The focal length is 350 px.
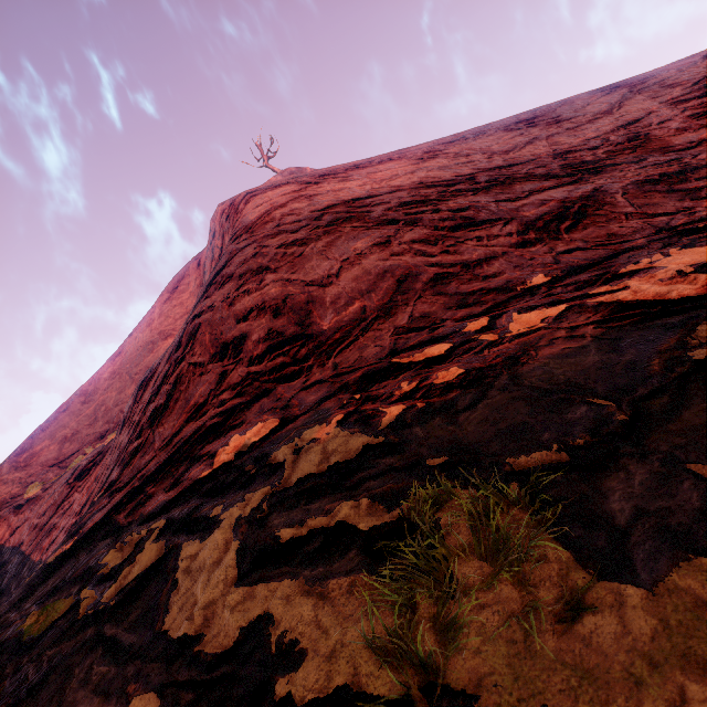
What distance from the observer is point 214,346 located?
16.2 ft

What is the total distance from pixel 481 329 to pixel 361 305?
173 cm

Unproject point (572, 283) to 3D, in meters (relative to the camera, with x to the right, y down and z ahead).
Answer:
(1.83, -0.59, 2.95)

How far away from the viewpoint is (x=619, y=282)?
2.57 m

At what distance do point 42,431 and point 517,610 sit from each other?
67.1ft

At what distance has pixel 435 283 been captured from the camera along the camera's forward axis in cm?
405

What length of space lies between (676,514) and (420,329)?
97.4 inches

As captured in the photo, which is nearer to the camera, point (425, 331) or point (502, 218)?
point (425, 331)

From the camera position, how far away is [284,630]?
115 cm

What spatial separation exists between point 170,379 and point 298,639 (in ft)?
16.1

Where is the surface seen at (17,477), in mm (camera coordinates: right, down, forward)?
(-13255, 4897, 13930)

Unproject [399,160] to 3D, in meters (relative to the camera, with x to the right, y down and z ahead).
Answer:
(1.27, -5.34, 9.79)

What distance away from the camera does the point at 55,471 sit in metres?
13.4

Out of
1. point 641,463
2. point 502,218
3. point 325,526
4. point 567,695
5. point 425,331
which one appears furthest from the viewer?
point 502,218

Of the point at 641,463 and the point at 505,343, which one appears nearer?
the point at 641,463

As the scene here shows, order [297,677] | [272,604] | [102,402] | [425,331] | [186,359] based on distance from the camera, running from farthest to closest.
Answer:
[102,402] → [186,359] → [425,331] → [272,604] → [297,677]

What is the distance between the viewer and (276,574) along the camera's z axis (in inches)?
54.9

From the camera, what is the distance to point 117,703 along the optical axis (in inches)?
49.8

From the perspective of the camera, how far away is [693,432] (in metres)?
1.16

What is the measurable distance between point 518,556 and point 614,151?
8.17 meters

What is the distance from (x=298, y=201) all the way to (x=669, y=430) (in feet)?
25.6

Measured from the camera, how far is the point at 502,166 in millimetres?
7262
